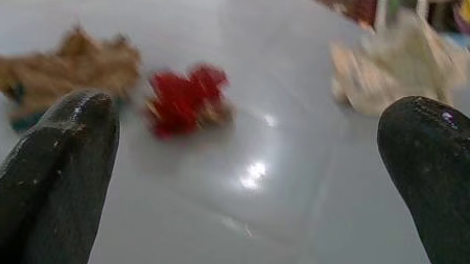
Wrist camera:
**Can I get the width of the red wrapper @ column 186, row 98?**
Something like 66 mm.

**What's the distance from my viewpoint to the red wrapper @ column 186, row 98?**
About 331 mm.

